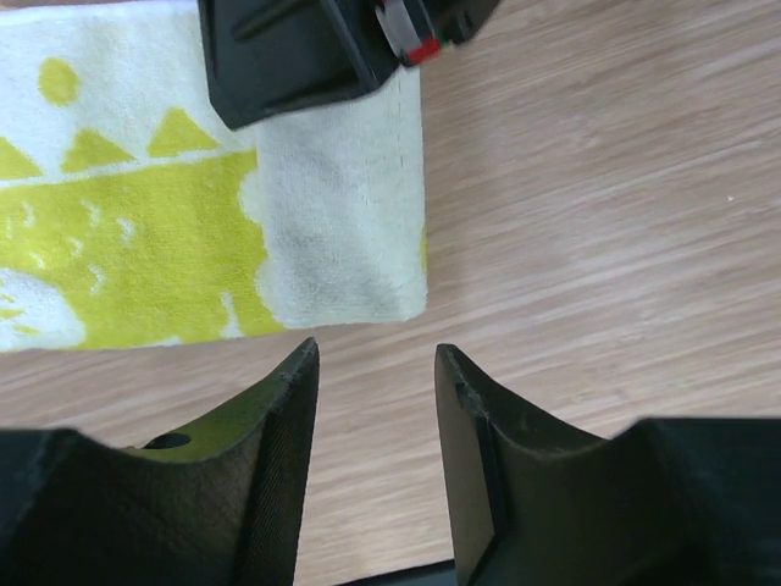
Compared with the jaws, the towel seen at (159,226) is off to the left.
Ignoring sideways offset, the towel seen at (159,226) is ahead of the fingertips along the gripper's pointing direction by 6.1 cm.
